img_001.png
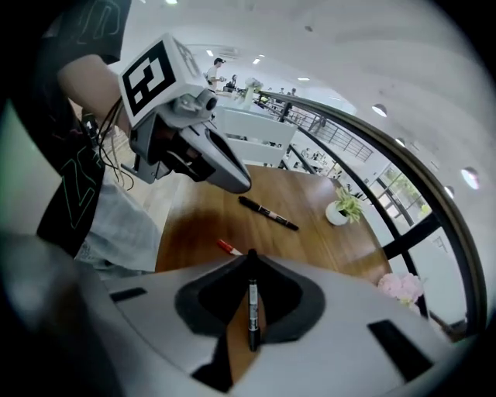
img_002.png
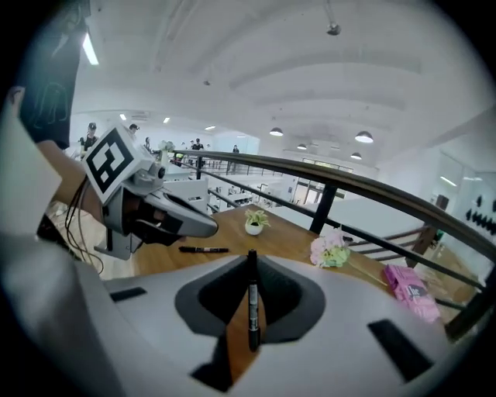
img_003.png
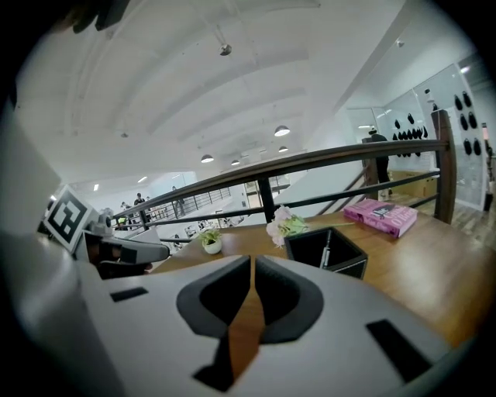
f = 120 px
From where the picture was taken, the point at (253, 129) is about four hundred twenty centimetres away.
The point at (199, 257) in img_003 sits thirty-eight centimetres from the camera.
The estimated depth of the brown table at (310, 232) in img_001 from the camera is twenty-four centimetres.
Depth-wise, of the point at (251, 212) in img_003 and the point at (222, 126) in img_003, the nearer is the point at (251, 212) in img_003.
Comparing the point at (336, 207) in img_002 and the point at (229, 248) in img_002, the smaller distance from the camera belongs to the point at (229, 248) in img_002.
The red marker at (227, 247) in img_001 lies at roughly seventeen centimetres from the camera.
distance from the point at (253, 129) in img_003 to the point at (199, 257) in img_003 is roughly four hundred eighty-one centimetres
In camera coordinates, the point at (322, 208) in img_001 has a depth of thirty centimetres.
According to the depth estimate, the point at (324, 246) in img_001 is twenty-two centimetres from the camera.
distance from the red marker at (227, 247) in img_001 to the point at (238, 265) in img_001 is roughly nine centimetres
